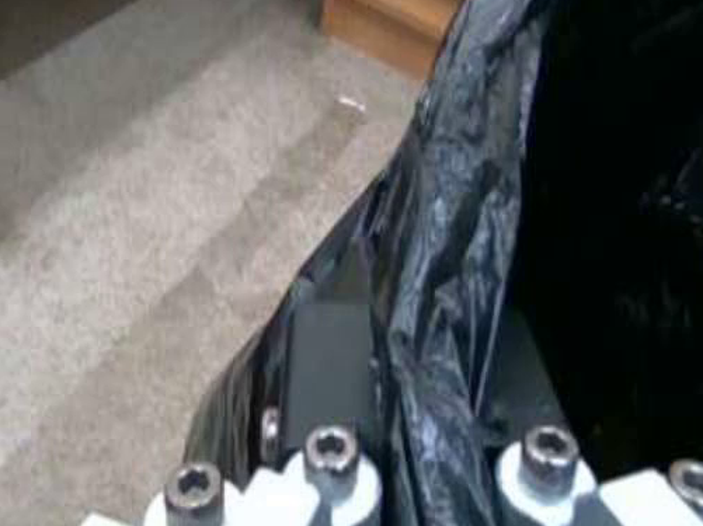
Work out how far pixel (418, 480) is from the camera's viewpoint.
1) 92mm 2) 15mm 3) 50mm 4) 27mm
1)
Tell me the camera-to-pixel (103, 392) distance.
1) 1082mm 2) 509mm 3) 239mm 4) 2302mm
2)
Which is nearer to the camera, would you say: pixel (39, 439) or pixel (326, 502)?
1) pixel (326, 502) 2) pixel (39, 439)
1)
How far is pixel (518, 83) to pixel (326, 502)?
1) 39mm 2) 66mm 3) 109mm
2)
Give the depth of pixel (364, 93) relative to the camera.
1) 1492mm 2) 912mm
2)
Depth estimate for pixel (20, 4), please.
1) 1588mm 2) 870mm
2)
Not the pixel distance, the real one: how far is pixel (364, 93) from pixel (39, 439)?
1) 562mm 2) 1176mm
1)
